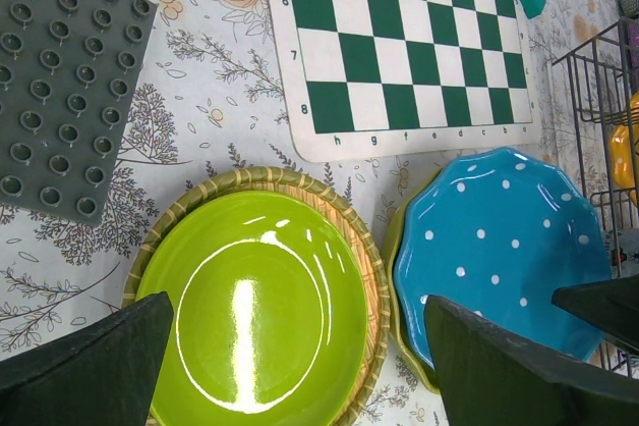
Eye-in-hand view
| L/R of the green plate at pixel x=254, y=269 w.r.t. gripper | left |
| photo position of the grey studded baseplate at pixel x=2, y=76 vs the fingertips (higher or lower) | higher |
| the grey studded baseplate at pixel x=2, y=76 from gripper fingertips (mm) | 173 |
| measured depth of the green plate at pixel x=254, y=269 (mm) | 257 |
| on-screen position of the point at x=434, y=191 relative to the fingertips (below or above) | above |
